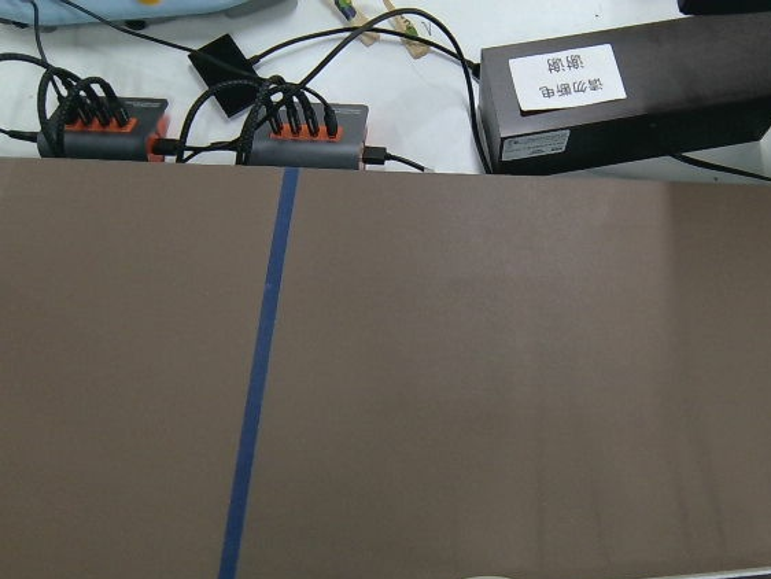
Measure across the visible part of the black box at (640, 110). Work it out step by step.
Physical span ≈ 9.9 cm
Endpoints: (628, 28), (648, 157)
Span in the image = sqrt((648 - 628)^2 + (157 - 28)^2) = 131 px
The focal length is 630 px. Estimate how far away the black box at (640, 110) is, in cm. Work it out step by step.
Distance from the camera = focal length * physical span / span in the image = 630 * 9.9 / 131 = 47.6 cm
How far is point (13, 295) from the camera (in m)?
0.40
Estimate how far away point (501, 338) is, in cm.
38.6
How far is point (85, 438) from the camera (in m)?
0.38
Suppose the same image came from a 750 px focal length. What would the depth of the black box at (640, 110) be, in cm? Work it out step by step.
Distance from the camera = focal length * physical span / span in the image = 750 * 9.9 / 131 = 56.7 cm
